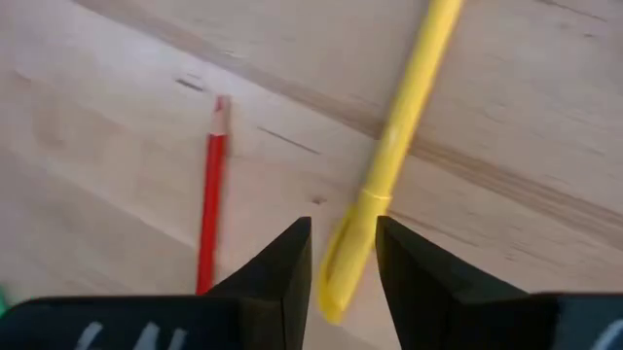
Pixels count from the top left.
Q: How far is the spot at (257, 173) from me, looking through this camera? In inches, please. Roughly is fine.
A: Estimated at 5in.
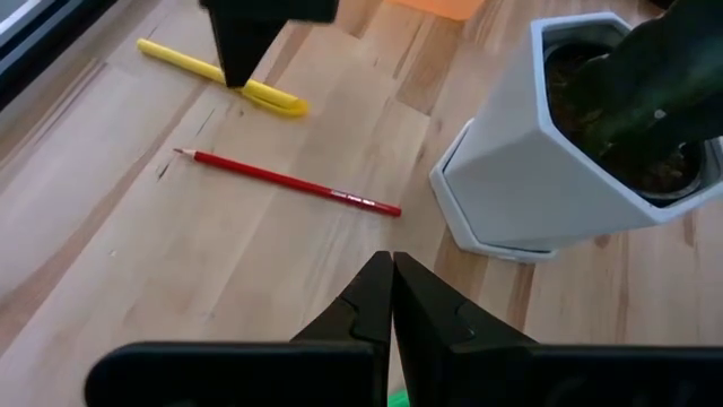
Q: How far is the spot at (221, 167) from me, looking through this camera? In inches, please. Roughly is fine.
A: Estimated at 11in.
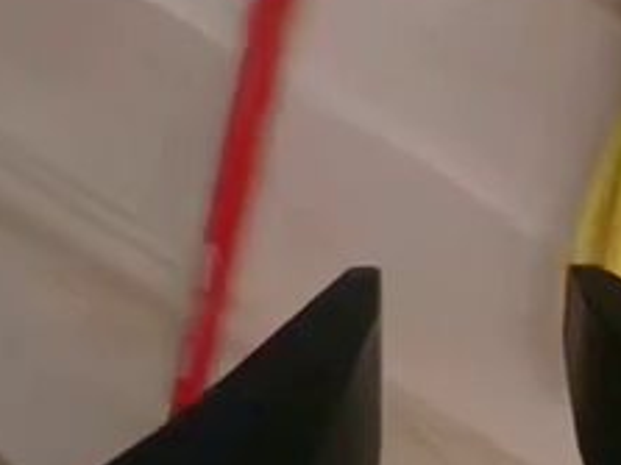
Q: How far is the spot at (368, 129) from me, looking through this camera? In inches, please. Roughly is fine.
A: Estimated at 7in.
